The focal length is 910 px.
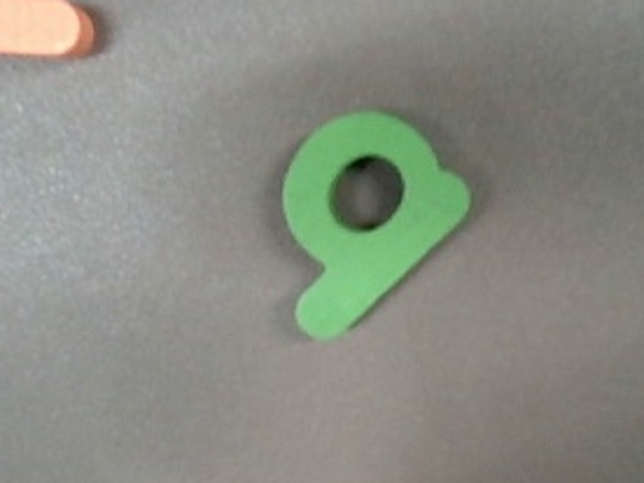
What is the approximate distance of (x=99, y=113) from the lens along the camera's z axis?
0.14 m

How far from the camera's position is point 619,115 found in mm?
139

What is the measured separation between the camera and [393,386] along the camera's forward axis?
146 millimetres

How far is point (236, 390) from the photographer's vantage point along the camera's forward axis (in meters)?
0.15

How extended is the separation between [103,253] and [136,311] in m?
0.01

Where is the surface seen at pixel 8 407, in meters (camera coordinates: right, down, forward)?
(-0.052, 0.028, 0.151)

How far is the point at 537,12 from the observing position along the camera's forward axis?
0.14 metres

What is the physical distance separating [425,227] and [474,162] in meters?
0.01

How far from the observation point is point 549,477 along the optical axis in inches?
5.73

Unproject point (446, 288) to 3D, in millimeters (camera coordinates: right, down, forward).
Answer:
(20, 8, 144)

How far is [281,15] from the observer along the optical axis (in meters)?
0.14

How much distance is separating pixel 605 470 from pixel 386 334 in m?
0.04

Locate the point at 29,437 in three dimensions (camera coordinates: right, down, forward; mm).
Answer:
(-49, 33, 151)

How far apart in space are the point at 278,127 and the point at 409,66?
0.02 meters

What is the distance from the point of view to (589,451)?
0.14 metres

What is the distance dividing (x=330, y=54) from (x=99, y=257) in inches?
1.90

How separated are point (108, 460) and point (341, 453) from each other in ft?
0.13

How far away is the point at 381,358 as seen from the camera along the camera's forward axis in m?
0.15
